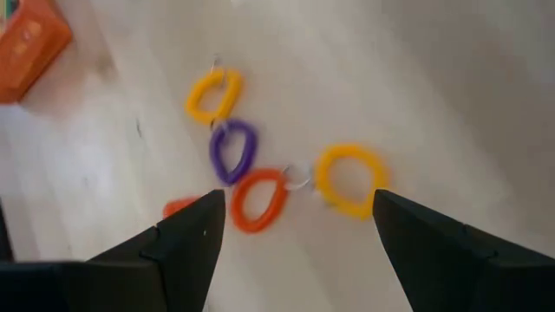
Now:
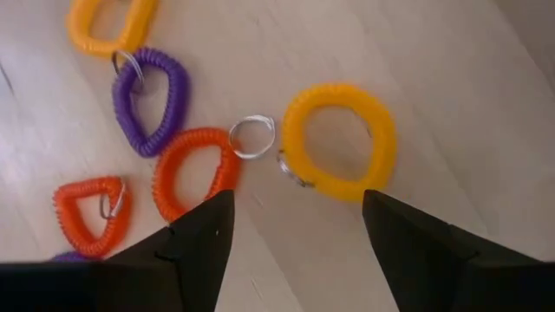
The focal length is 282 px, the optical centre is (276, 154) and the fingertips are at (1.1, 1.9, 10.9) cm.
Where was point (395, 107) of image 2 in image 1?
[387, 158]
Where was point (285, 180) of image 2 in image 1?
[317, 205]
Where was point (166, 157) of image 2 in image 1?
[239, 185]
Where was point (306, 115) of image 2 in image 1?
[331, 161]
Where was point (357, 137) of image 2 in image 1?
[364, 177]
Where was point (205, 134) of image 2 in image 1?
[266, 172]
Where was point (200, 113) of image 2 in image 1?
[264, 158]
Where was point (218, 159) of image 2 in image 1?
[274, 189]
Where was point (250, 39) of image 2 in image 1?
[298, 113]
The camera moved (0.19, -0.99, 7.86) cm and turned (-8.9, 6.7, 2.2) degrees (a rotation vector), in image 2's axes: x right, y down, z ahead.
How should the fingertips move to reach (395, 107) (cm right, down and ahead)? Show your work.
Same point in image 1: (387, 158)
Lens distortion: small
Corrected for the turn = (387, 158) rotated by (8.9, -6.7, -2.2) degrees = (351, 111)
Disparity in x = 351 - 395 = -44 px
Pixels from centre = 351 - 276 = 75 px
Depth = (focal length · move right - pixels from centre · move ahead) / disparity = (282 · 0.19 - 75 · 7.86) / (-44) = (53.58 - 589.5) / (-44) = -535.92 / (-44) = 12.2 cm
Right of the camera = (x - centre x) · depth / focal length = (395 - 276) · 12.2 / 282 = 5.1 cm
Down from the camera = (y - centre y) · depth / focal length = (107 - 154) · 12.2 / 282 = -2.0 cm
From the fingertips = (right, down, depth) - fingertips = (5.1, -2.0, 12.2) - (1.1, 1.9, 10.9) = (4.0, -3.9, 1.3) cm
Between the fingers? no
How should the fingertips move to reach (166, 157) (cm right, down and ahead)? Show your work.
Same point in image 1: (239, 185)
Lens distortion: small
Corrected for the turn = (239, 185) rotated by (8.9, -6.7, -2.2) degrees = (205, 143)
Disparity in x = 205 - 166 = 39 px
Pixels from centre = 205 - 276 = -71 px
Depth = (focal length · move right - pixels from centre · move ahead) / disparity = (282 · 0.19 - (-71) · 7.86) / 39 = (53.58 - (-558.06)) / 39 = 611.64 / 39 = 15.7 cm
Right of the camera = (x - centre x) · depth / focal length = (166 - 276) · 15.7 / 282 = -6.1 cm
Down from the camera = (y - centre y) · depth / focal length = (157 - 154) · 15.7 / 282 = 0.2 cm
From the fingertips = (right, down, depth) - fingertips = (-6.1, 0.2, 15.7) - (1.1, 1.9, 10.9) = (-7.2, -1.7, 4.8) cm
Between the fingers? no
